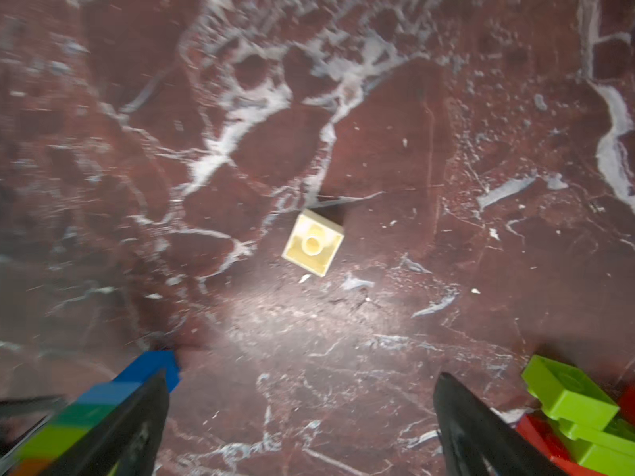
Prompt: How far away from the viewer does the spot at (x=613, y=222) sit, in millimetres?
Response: About 179 millimetres

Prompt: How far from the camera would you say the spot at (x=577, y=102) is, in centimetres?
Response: About 16.4 centimetres

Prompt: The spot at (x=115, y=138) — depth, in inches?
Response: About 7.9 inches

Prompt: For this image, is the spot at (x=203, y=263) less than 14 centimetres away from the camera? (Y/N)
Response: N

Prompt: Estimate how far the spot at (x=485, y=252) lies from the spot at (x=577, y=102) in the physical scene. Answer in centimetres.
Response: About 9.3 centimetres

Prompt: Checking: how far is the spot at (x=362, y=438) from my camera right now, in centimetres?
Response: About 25.1 centimetres

